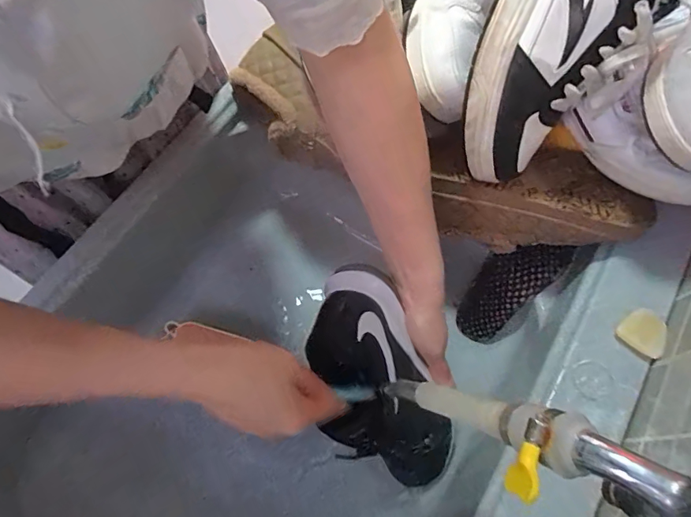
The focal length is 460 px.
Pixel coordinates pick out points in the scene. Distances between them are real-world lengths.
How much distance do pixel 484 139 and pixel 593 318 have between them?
0.670ft

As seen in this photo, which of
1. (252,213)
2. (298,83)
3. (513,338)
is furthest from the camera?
(252,213)

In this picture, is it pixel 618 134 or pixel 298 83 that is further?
pixel 298 83

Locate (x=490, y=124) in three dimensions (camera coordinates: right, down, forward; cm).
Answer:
(12.7, -11.8, 40.3)

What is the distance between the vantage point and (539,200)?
457 mm

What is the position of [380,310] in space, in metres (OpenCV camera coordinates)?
(0.033, 0.050, 0.432)

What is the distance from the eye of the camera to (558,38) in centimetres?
36.1

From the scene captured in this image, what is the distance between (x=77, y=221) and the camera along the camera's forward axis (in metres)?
0.511

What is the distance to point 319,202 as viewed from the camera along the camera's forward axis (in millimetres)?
655

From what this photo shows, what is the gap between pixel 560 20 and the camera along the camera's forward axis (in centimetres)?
35.6

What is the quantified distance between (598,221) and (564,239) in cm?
4.2

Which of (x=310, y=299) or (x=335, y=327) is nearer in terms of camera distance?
(x=335, y=327)

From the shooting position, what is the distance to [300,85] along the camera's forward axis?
51.0 cm

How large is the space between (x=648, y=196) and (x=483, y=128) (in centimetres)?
18.0

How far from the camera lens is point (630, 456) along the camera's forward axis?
0.659ft

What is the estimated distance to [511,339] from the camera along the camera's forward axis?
568 mm

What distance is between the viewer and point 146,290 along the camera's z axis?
21.90 inches

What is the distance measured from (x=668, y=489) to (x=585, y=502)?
0.743 feet

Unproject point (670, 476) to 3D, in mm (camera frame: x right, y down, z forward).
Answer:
(135, 91, 191)

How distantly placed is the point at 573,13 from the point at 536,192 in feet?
0.543

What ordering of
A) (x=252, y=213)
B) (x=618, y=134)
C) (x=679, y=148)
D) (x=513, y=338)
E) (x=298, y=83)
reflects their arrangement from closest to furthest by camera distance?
(x=679, y=148), (x=618, y=134), (x=298, y=83), (x=513, y=338), (x=252, y=213)

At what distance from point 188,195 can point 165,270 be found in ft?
0.329

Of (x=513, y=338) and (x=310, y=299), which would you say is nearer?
(x=513, y=338)
